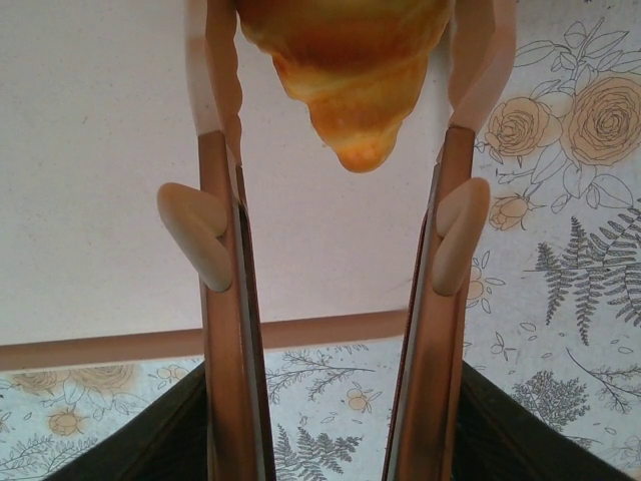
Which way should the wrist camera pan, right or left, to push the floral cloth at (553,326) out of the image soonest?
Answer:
left
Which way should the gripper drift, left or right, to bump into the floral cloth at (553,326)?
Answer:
right
